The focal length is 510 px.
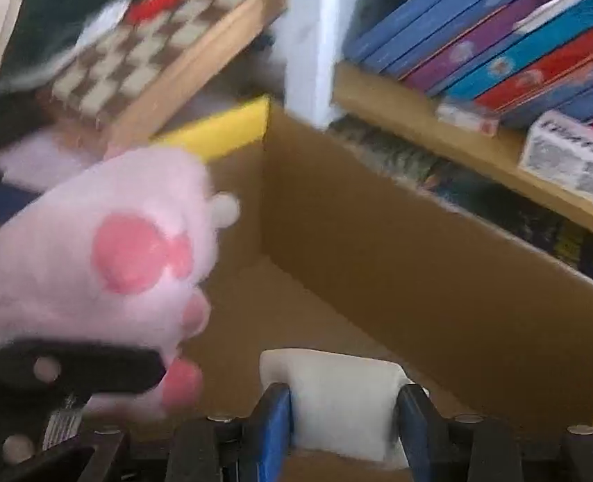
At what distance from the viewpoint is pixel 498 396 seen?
24.0cm

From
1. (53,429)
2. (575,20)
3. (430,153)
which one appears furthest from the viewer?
(430,153)

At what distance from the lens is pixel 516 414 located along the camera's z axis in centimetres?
23.6

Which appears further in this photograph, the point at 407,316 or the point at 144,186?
the point at 407,316

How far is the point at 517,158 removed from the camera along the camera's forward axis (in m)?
0.400

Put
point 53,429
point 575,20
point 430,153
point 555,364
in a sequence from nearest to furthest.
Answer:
1. point 53,429
2. point 555,364
3. point 575,20
4. point 430,153

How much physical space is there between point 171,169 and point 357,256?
0.131 meters

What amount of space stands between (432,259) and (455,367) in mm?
64

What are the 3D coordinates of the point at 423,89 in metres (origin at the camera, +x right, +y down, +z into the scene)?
(0.121, -0.149, 0.480)

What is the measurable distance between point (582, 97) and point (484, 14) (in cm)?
11.2

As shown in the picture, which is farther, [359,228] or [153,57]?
[153,57]

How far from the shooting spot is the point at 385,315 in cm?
27.9

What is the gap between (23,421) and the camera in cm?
10.3

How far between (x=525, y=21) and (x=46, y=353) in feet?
1.373

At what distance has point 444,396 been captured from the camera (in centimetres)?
26.9

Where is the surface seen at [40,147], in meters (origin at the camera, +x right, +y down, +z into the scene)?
(-0.257, -0.096, 0.471)

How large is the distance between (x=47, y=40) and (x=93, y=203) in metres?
0.455

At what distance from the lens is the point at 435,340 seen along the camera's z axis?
25.8 cm

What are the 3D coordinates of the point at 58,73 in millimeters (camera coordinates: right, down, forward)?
(-247, -174, 478)

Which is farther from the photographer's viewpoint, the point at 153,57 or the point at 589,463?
the point at 153,57

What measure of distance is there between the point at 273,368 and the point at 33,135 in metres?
0.461

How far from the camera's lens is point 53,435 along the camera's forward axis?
0.111m

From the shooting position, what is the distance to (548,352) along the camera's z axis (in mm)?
206
